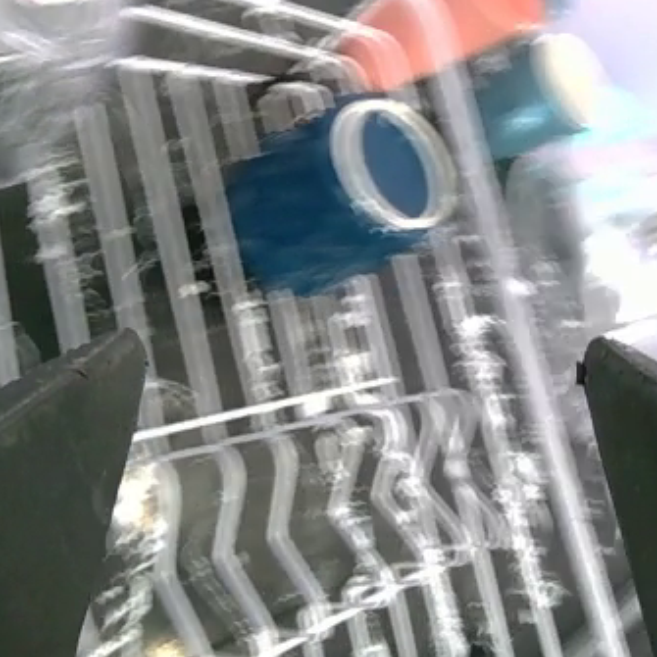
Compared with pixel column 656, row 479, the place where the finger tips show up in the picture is higher.
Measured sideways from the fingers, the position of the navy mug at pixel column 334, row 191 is 1.9cm to the left.
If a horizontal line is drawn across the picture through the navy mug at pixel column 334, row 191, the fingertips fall below it.
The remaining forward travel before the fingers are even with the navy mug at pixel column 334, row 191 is 17.7cm.
